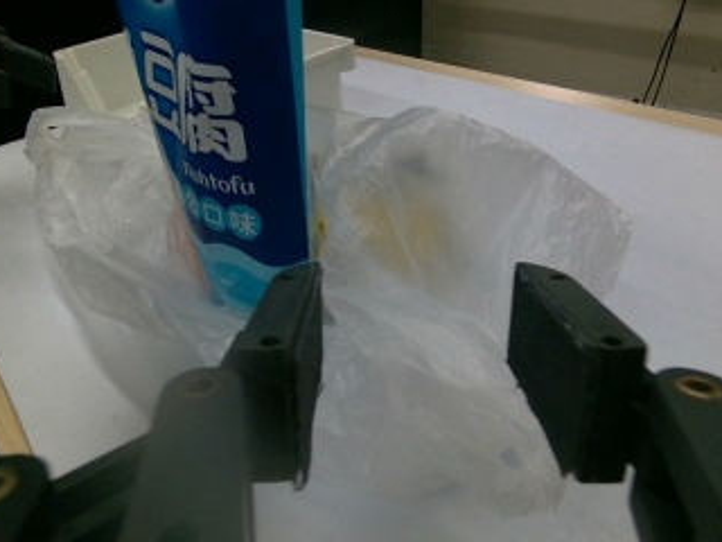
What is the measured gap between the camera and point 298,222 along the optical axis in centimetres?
18.4

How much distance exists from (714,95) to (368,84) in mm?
1211

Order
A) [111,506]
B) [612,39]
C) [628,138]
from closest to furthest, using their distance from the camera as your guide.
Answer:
[111,506] < [628,138] < [612,39]

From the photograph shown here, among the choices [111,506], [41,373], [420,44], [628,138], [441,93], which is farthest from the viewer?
[420,44]

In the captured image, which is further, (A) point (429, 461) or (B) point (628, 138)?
(B) point (628, 138)

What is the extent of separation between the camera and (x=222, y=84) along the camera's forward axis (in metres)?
0.158

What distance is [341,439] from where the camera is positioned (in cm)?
21.8

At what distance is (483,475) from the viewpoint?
0.663 ft

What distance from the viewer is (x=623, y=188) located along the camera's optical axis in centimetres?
35.5

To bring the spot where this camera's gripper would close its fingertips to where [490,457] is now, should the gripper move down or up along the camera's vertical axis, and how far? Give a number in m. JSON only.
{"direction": "down", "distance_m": 0.071}

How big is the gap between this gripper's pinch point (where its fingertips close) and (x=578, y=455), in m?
0.049

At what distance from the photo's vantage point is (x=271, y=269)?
0.204m

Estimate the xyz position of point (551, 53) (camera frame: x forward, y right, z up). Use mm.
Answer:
(1495, 591, 674)

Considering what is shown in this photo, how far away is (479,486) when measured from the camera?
20.1 centimetres

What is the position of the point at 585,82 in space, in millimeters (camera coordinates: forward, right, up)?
(1476, 688, 577)

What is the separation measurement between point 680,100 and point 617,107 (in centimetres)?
113.9

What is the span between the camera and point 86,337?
30.2cm

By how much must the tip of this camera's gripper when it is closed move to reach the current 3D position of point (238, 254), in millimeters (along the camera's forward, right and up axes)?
(95, -63, 14)

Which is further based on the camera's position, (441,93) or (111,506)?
(441,93)

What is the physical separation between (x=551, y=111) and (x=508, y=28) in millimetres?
1271

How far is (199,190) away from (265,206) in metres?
0.031

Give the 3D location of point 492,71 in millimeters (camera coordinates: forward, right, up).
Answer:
(1655, 451, 681)

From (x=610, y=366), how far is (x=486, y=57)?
1.784 metres

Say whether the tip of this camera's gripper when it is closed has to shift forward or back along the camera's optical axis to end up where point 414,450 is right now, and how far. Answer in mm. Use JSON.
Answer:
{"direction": "forward", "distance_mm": 99}

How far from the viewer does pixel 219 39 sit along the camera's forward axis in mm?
148

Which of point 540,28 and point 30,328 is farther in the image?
point 540,28

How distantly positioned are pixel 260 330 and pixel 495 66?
5.822ft
